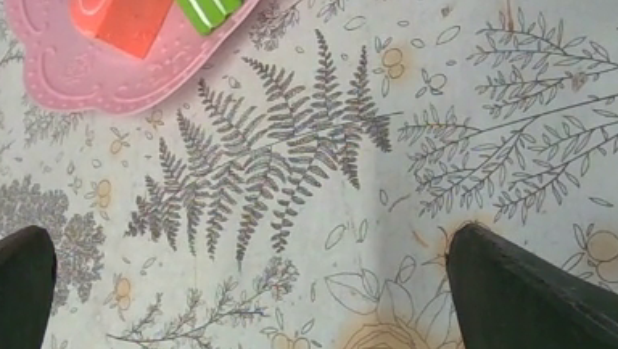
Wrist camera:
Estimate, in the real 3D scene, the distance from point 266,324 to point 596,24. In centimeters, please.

Around 16.9 cm, point to point.

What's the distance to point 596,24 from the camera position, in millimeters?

About 240 mm from the camera.

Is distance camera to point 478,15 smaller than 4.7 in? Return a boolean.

False

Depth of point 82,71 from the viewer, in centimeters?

Point 82,71 sits about 39.7 cm away.

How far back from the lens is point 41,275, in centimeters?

Estimated at 13.6 cm.

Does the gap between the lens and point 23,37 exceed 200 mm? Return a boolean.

True

